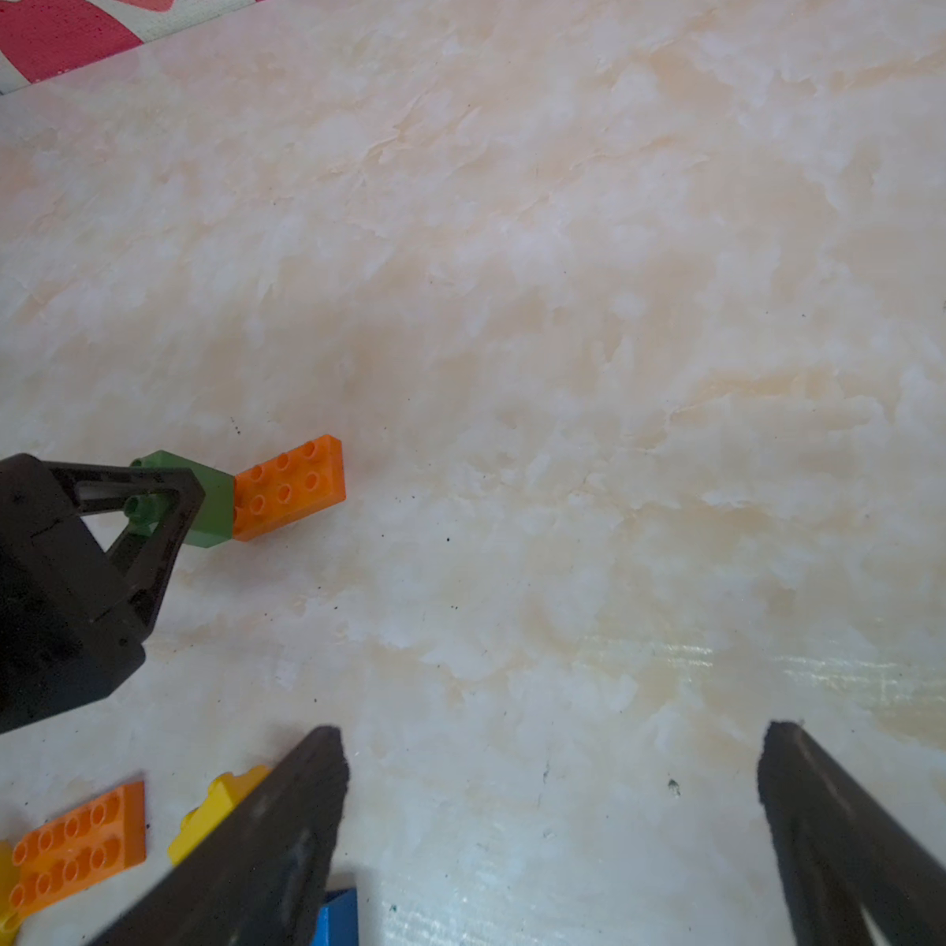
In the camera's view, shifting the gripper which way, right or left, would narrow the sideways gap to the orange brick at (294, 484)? left
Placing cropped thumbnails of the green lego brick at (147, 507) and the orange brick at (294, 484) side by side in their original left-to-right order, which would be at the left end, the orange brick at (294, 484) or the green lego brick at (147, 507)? the green lego brick
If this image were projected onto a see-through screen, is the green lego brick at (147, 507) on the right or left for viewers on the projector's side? left
